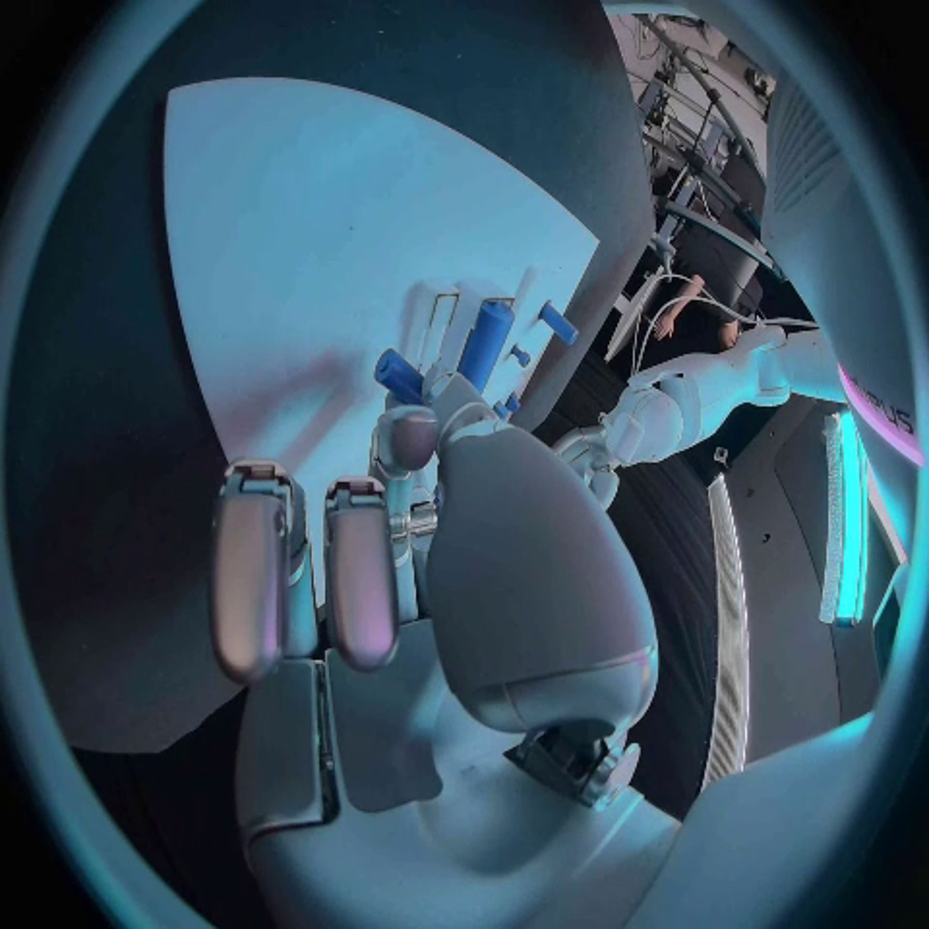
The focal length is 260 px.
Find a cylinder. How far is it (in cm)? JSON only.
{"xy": [484, 347], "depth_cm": 16.7}
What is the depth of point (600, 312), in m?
0.514
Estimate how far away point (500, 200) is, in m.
0.124
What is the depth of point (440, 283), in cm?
13.8
